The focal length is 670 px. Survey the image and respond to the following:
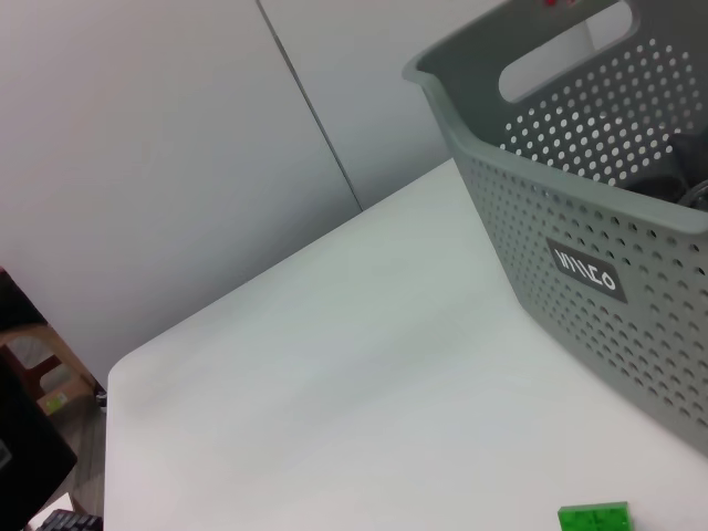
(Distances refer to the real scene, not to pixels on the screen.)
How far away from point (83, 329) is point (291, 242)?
262 millimetres

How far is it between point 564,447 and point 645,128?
27.5 cm

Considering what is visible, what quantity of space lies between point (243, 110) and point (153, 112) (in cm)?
9.5

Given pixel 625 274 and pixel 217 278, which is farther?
pixel 217 278

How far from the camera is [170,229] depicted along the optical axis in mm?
771

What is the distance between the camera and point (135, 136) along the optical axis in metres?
0.722

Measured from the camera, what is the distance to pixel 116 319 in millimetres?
796

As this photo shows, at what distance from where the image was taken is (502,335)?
48.0cm

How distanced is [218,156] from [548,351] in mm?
456

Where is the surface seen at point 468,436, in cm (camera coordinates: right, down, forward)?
(6.6, 10.3, 41.4)

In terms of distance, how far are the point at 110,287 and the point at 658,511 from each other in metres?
0.637

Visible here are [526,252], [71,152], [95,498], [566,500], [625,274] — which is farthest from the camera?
[95,498]

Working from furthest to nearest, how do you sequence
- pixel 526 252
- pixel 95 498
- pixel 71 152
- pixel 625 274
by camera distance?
pixel 95 498 > pixel 71 152 > pixel 526 252 > pixel 625 274

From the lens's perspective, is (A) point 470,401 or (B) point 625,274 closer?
(B) point 625,274

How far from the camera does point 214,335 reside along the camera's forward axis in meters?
0.685

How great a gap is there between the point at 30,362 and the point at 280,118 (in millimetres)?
2289

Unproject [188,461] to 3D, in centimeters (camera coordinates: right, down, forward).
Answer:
(-13.3, 14.9, 52.2)

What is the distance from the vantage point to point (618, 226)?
27.6 centimetres

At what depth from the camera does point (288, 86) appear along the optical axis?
0.745 meters

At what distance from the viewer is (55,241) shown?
74.4 centimetres

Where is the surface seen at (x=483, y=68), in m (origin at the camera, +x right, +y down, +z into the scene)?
(0.086, -0.141, 0.470)

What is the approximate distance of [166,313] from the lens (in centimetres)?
80.9

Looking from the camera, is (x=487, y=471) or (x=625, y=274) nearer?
(x=625, y=274)
